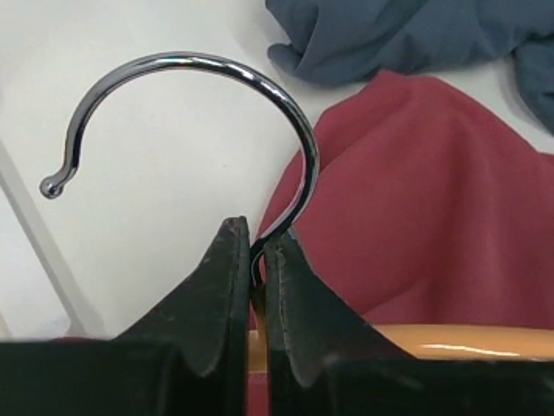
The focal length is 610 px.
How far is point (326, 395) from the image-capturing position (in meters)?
0.037

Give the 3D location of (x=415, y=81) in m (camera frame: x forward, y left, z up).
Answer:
(0.338, -0.077, 0.071)

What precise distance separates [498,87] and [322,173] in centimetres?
15.2

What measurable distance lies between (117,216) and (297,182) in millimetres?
107

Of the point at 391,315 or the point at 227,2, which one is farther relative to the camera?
the point at 227,2

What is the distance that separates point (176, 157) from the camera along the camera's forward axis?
367 millimetres

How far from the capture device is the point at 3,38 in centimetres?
39.8

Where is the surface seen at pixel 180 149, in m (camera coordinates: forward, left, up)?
(0.370, 0.059, 0.036)

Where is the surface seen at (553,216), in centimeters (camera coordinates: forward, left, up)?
(32.6, -14.6, -0.4)

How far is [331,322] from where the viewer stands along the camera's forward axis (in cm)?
8.8

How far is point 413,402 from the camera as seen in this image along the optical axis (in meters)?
0.033

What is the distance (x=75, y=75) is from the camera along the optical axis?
389mm

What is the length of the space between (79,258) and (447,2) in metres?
0.268

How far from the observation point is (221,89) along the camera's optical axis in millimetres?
387

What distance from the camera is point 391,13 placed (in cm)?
36.8

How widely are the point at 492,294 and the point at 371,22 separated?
0.552 feet

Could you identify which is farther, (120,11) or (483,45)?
(120,11)

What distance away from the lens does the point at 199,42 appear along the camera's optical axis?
401mm

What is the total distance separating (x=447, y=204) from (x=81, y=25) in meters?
0.268

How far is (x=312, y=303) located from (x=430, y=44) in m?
0.306

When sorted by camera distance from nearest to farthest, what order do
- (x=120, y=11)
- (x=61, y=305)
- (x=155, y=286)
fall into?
(x=61, y=305)
(x=155, y=286)
(x=120, y=11)

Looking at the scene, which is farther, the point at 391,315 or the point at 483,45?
the point at 483,45

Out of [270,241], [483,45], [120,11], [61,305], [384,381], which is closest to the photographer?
[384,381]
